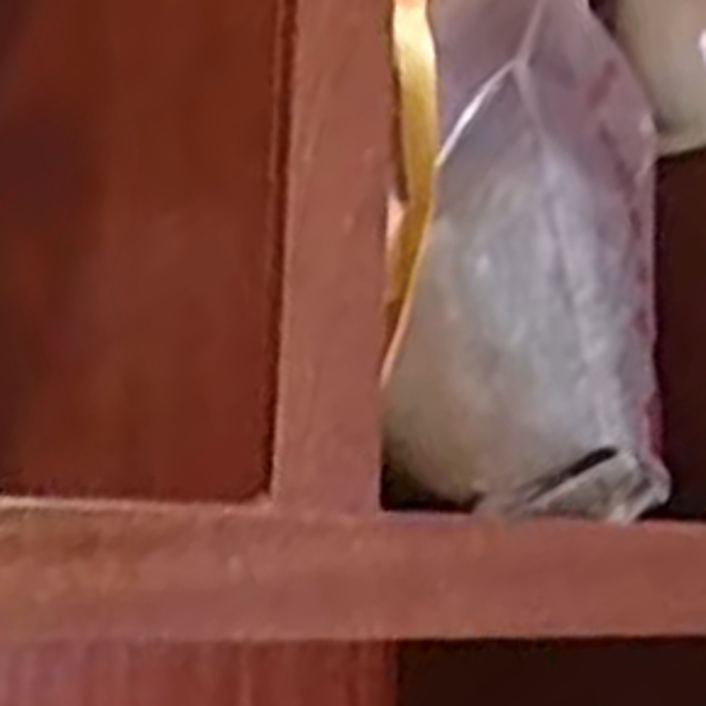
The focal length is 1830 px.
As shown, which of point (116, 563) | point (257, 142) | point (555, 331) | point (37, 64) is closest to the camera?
point (116, 563)

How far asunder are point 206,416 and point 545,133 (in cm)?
19.6

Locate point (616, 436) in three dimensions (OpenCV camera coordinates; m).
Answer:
(0.064, 0.020, 0.440)

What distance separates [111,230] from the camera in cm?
32.6

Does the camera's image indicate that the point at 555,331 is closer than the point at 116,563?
No

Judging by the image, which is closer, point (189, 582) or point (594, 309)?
point (189, 582)

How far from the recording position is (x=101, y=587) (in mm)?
261

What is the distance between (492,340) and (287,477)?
0.175 meters

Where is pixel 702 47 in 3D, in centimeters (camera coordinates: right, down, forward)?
(10.2, -9.0, 53.3)

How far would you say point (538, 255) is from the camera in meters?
0.451

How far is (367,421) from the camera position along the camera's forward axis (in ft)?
0.933

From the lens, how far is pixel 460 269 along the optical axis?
0.449 m

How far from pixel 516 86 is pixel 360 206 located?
18.2 cm

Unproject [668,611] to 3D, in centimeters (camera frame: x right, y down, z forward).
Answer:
(5.5, 4.5, 32.0)

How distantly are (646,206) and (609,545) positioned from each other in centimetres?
17.6

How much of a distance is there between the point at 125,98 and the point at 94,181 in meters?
0.017

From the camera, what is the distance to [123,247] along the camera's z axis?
1.054 feet

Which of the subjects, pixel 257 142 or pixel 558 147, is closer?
pixel 257 142

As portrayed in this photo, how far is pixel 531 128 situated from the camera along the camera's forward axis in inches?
18.05

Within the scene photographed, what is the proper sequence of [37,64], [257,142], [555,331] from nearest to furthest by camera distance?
[257,142] → [37,64] → [555,331]

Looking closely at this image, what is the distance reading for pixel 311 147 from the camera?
28.2 cm

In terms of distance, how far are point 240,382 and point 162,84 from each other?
0.211 feet

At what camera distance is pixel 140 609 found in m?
0.265
